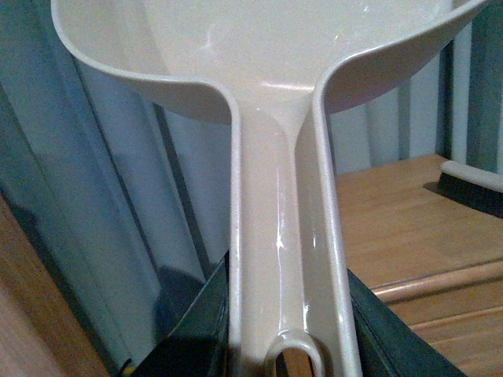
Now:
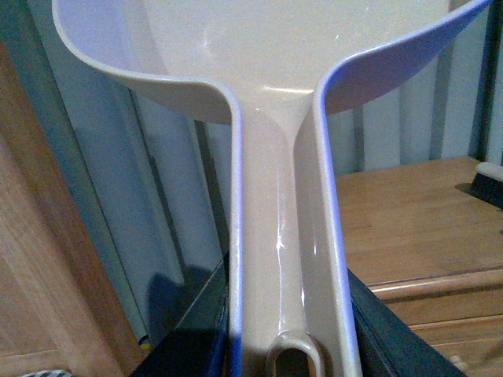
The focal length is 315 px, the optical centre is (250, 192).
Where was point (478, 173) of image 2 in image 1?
[443, 173]
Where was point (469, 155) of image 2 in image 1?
[436, 153]
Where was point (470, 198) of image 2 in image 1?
[437, 197]
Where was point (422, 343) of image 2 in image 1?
on the gripper
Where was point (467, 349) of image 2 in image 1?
[444, 348]
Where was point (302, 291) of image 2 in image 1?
moved
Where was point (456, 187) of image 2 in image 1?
[423, 186]
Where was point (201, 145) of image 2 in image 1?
[171, 161]
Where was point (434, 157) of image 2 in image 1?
[403, 157]
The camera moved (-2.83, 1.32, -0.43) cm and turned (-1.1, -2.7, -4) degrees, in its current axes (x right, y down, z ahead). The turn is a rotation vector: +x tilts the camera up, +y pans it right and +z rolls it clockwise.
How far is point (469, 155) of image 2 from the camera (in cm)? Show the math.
Same point in image 1: (436, 153)
Lens distortion: small
Corrected for the turn = (436, 153) rotated by (1.1, 2.7, 4) degrees = (460, 160)
Shift in x = 460 − 469 = -9 px, too small to triangulate
Depth ≈ 76.7 cm
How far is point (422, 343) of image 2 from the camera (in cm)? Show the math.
Same point in image 1: it moves with the camera, so can't triangulate
Depth ≈ 6.5 cm
